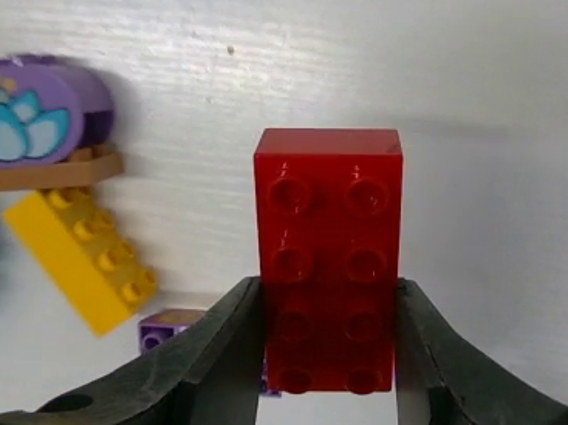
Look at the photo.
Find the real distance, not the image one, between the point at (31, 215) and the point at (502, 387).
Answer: About 21.6cm
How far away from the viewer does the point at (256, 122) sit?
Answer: About 26.1cm
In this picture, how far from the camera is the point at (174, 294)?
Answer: About 28.4cm
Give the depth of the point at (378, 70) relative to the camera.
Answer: About 24.9cm
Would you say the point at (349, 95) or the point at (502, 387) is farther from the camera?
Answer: The point at (349, 95)
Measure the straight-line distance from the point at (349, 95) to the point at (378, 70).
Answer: About 1.6cm
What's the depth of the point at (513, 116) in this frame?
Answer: About 24.5cm
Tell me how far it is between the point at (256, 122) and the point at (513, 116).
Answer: About 10.8cm
